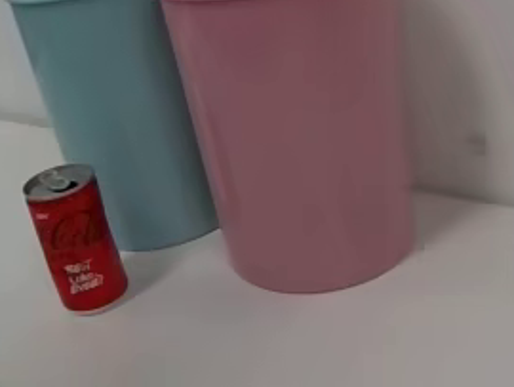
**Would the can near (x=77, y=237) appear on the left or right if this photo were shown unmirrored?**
left

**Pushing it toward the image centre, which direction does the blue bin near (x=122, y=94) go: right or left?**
right

